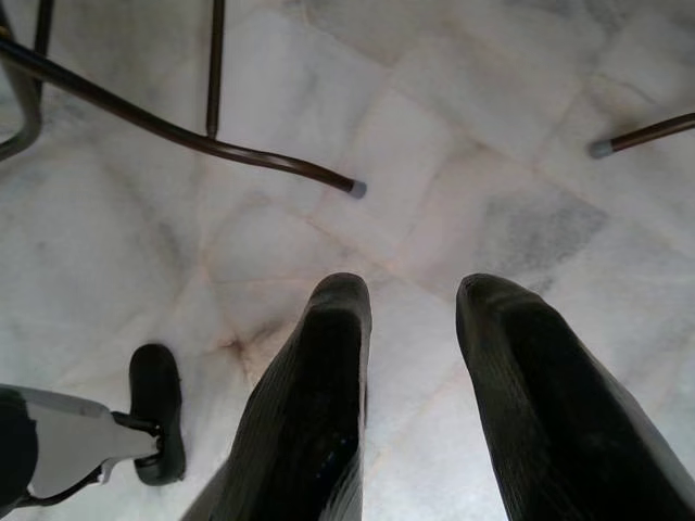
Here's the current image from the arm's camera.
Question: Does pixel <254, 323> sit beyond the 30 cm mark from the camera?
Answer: Yes

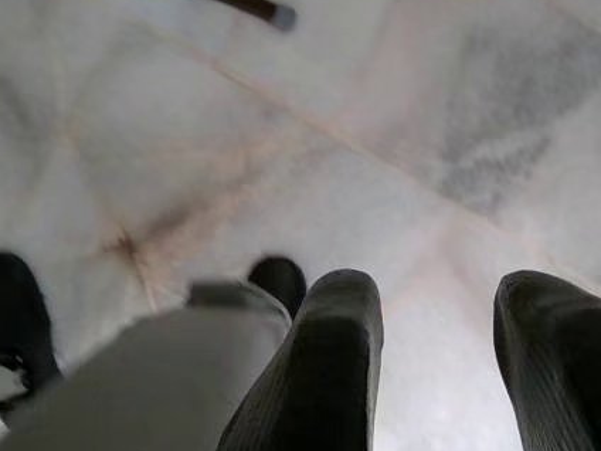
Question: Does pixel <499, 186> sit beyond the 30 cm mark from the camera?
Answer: Yes

